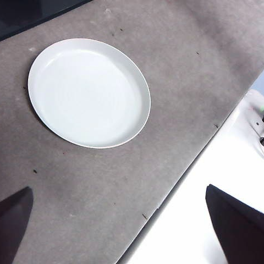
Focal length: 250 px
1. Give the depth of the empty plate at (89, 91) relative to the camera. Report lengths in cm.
38.6 centimeters
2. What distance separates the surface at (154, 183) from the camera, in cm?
37.4 centimeters
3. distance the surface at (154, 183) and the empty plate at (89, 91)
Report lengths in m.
0.171 meters
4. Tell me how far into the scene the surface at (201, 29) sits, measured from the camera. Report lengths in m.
0.561 meters
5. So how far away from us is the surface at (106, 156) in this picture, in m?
0.361 meters
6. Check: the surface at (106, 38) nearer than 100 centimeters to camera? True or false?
true
